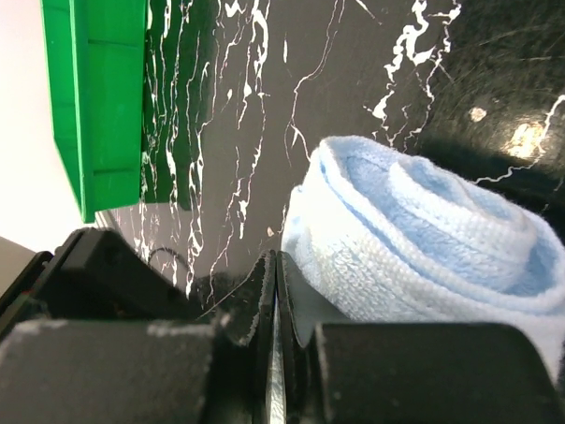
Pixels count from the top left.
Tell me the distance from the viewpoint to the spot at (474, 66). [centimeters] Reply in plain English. The z-distance from the camera to the spot at (474, 66) is 10.9 centimeters.
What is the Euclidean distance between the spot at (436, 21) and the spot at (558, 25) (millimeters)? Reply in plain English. The direct distance between the spot at (436, 21) and the spot at (558, 25) works out to 35 millimeters.
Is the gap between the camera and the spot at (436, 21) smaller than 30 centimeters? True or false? True.
